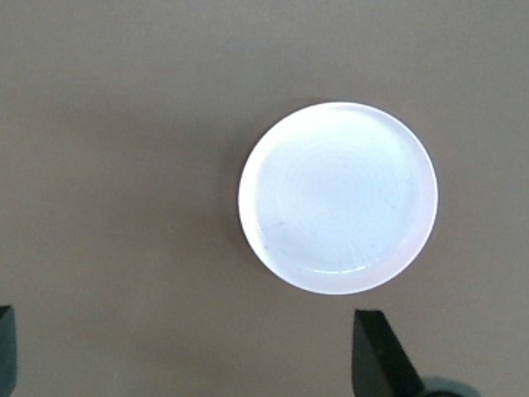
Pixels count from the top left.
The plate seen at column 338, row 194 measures 186 millimetres across.
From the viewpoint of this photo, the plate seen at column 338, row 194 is 552 millimetres away.
